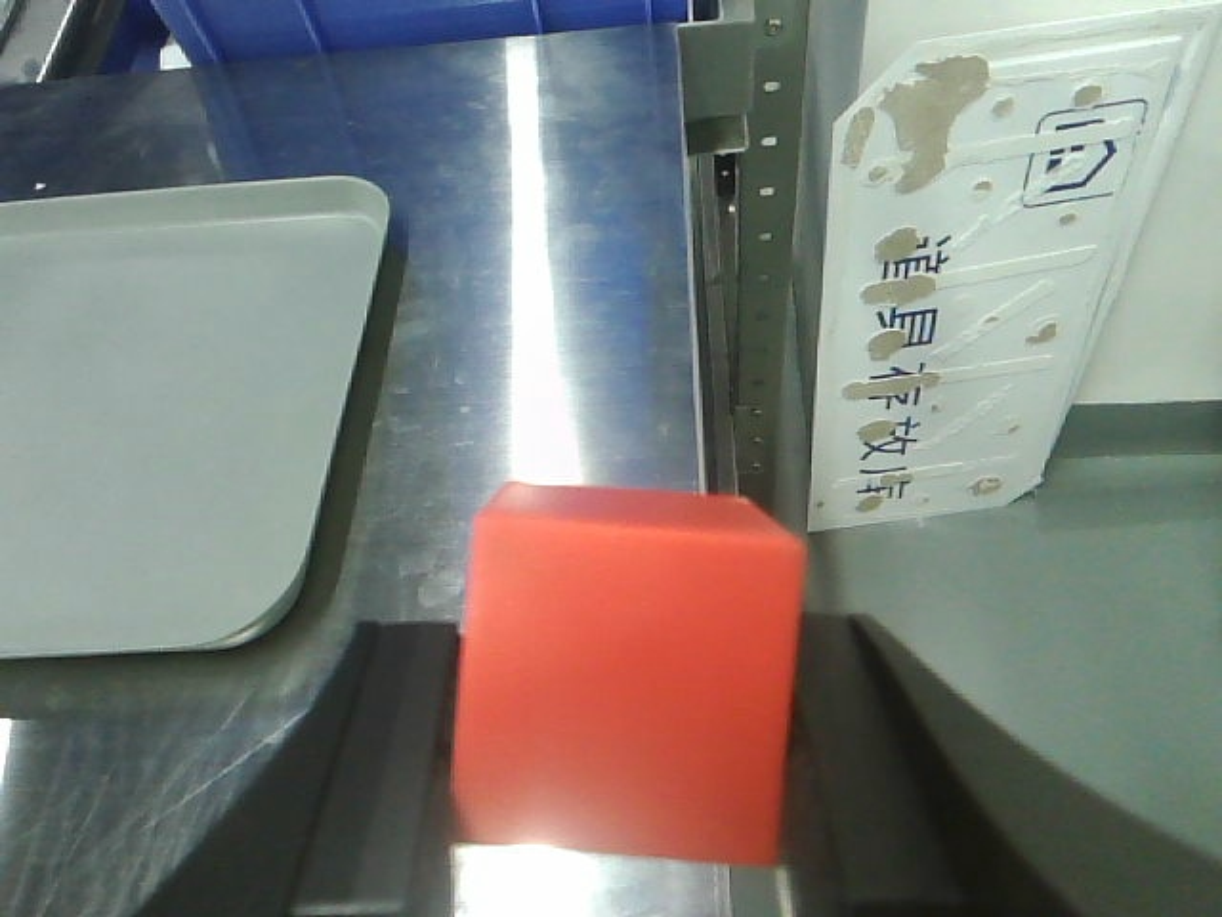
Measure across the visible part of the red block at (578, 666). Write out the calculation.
Actual span ≈ 3.3 cm
Edges: (458, 656), (793, 685)
Apparent span = √((793 - 458)² + (685 - 656)²) = 336 px
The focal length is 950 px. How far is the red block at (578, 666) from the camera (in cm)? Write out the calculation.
Distance from the camera = focal length · actual span / apparent span = 950 · 3.3 / 336 = 9.3 cm
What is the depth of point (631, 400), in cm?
36.6
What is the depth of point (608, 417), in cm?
36.2
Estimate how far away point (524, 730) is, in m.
0.094
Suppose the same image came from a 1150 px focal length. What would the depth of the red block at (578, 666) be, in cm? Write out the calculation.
Distance from the camera = focal length · actual span / apparent span = 1150 · 3.3 / 336 = 11.3 cm
